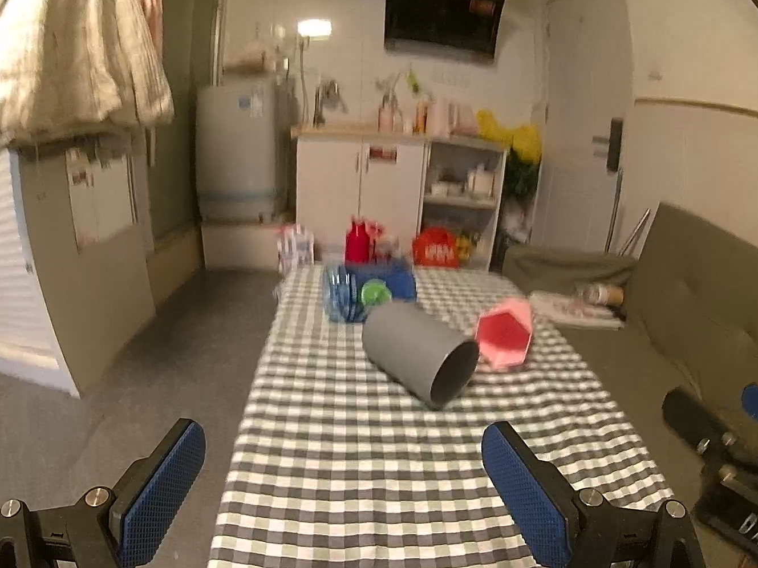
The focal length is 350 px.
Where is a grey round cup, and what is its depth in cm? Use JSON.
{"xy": [429, 357], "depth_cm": 28.7}
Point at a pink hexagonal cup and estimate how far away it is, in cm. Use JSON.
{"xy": [502, 329], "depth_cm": 37.0}
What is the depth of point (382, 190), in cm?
184.1
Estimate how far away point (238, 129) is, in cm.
160.1
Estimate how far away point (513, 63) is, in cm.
165.4
